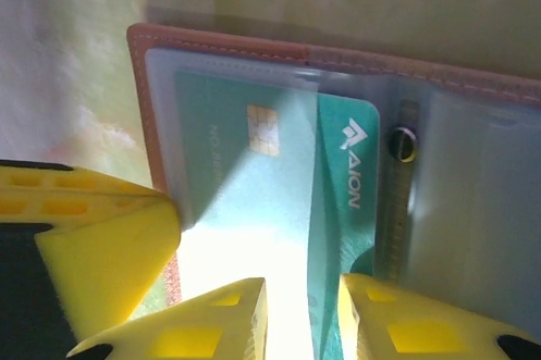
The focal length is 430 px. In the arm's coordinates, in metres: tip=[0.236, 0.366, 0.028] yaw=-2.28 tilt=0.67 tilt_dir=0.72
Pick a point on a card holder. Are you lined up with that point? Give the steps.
Card holder: pixel (515, 227)
Going straight down, the gripper lands at: (320, 281)
Offset right in the picture ≈ 0.037 m
Offset up in the picture ≈ 0.026 m
Picture right, in the arm's axes = (cos(yaw), sin(yaw)) = (cos(-2.28), sin(-2.28)) = (-0.651, -0.759)
Picture up, in the arm's axes = (-sin(yaw), cos(yaw)) = (0.759, -0.651)
Move = offset right · picture right + offset up · picture up = 0.037 · (-0.651, -0.759) + 0.026 · (0.759, -0.651) = (-0.004, -0.045) m
New position = tip + move = (0.236, 0.366) + (-0.004, -0.045) = (0.232, 0.321) m
Distance to move = √((-0.004)² + (-0.045)²) = 0.045 m
Lined up (within 0.02 m)? 0.045 ≥ 0.02, so no
